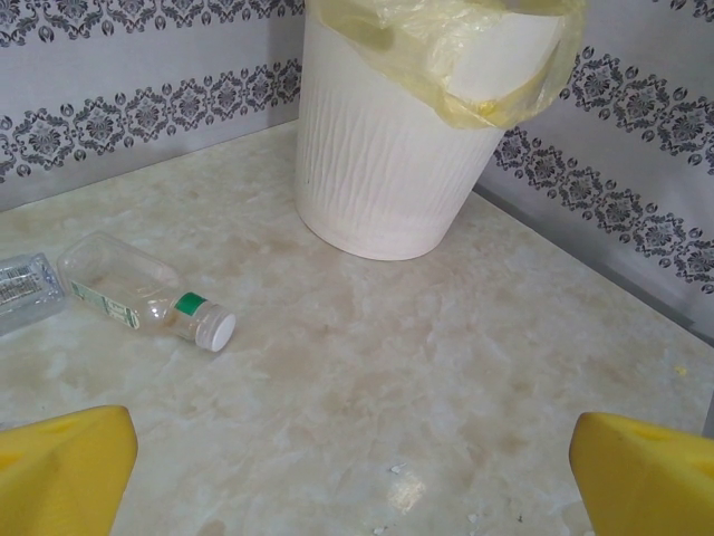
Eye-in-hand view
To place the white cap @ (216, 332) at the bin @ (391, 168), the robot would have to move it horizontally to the right in the image.
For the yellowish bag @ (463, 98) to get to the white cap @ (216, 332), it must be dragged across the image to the left.
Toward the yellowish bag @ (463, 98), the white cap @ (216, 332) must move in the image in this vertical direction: up.
